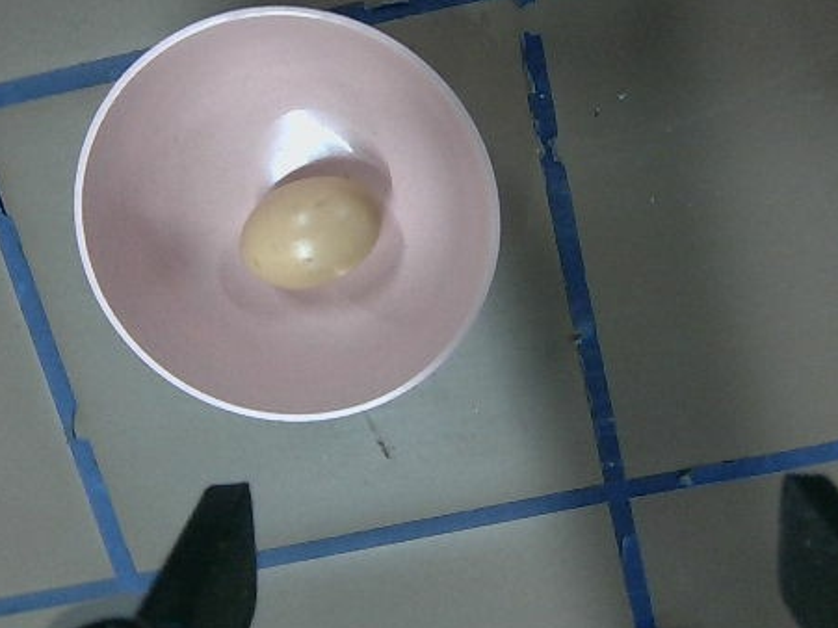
### When packing items in order from the camera's right side to its left side, would the gripper be packed after the egg at column 313, row 229?
No

### Suppose a robot drags the pink bowl at column 255, row 99 a little to the right. Relative to the image, is that toward the centre or away from the centre?
Toward the centre

### If a hook dragged the pink bowl at column 255, row 99 horizontally until it lined up with the picture's centre, would it move left or right?
Right

